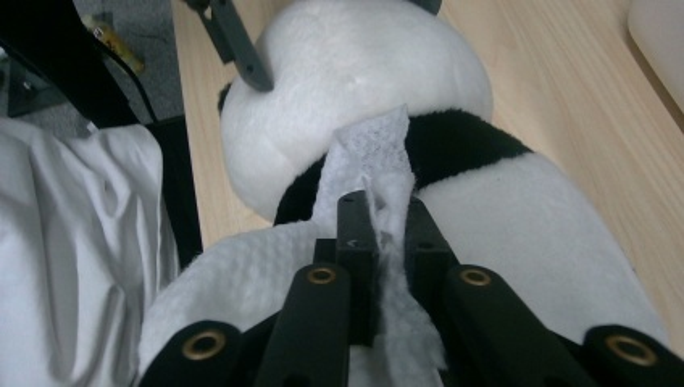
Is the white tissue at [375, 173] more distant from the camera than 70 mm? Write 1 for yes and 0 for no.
1
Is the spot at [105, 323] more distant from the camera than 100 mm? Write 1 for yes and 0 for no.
1
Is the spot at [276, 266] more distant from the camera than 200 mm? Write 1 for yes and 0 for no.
0
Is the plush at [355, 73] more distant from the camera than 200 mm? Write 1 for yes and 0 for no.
0
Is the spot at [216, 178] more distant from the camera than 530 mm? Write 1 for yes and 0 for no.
0
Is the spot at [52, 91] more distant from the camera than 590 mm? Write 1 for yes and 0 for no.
1
